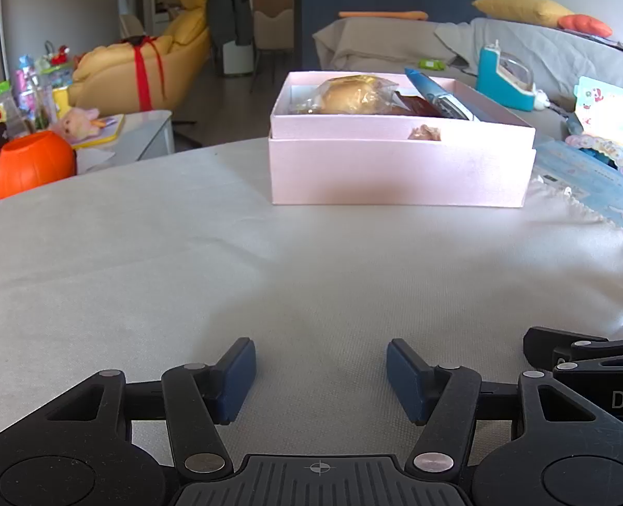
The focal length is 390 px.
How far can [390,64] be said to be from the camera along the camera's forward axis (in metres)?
1.40

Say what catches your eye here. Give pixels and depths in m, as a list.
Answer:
- pink box (400, 169): 0.263 m
- wrapped bun (356, 94): 0.319 m
- orange pumpkin pot (32, 164): 0.458 m

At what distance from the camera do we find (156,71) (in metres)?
1.52

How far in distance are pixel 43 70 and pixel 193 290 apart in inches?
146.55

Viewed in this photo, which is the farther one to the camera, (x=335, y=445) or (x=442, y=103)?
(x=442, y=103)

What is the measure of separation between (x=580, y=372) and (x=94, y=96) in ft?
6.08

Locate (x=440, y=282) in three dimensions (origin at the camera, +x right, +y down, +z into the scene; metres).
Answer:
(0.072, 0.016, 0.207)

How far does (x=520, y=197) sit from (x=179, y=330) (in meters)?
0.26

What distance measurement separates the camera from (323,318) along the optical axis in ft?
0.61

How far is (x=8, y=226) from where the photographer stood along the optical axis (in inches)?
10.66

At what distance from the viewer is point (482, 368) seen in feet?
0.51

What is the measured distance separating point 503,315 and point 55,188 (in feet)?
1.30

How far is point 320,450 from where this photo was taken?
0.420 feet

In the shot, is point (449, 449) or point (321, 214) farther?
point (321, 214)

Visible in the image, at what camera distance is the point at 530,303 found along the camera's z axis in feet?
0.62

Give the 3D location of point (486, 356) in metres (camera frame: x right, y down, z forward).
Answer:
(0.081, 0.048, 0.162)

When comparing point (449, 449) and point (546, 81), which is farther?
point (546, 81)

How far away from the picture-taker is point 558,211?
274 mm
